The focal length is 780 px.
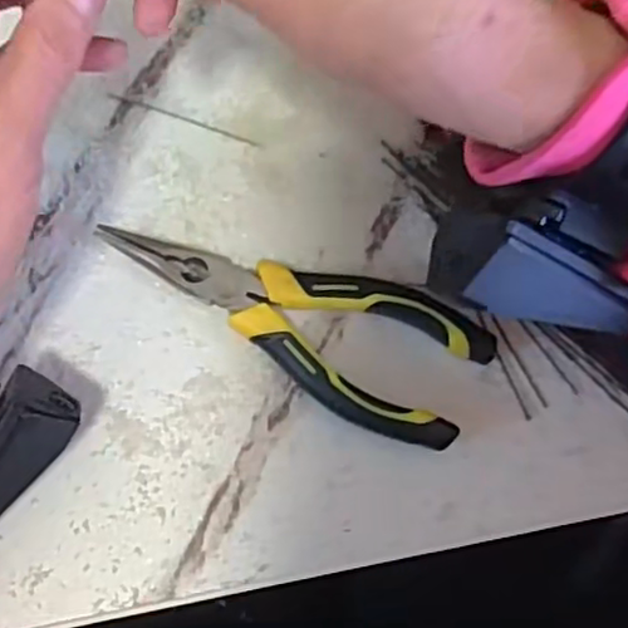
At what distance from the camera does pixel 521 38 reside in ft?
0.720

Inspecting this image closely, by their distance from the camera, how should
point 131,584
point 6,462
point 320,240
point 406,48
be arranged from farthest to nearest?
1. point 320,240
2. point 131,584
3. point 6,462
4. point 406,48

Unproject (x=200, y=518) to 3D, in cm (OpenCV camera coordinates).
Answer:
(-4.6, 8.1, 30.1)

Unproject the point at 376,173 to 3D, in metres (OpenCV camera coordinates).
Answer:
(0.023, -0.056, 0.338)

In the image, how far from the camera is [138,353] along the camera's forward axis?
1.031 ft

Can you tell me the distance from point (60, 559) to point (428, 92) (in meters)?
0.215

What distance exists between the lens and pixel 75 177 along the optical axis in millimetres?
330

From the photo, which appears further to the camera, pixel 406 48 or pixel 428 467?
pixel 428 467

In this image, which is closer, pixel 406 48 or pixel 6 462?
pixel 406 48

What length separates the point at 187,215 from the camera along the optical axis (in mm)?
330

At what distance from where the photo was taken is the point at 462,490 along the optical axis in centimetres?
31.2

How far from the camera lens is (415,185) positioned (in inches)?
13.24

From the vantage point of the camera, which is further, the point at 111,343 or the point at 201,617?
the point at 201,617

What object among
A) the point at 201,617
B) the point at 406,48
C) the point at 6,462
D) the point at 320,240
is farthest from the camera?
the point at 201,617

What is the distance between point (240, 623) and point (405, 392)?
0.717 ft

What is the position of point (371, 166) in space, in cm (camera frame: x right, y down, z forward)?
(2.1, -6.0, 33.9)

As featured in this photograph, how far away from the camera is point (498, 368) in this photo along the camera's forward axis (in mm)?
322

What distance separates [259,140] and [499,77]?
0.140 m

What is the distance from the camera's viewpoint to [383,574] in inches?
18.10

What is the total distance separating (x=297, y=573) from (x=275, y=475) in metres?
0.039

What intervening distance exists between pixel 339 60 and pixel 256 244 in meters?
0.123

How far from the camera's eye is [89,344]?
315 millimetres

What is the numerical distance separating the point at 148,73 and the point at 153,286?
95 millimetres
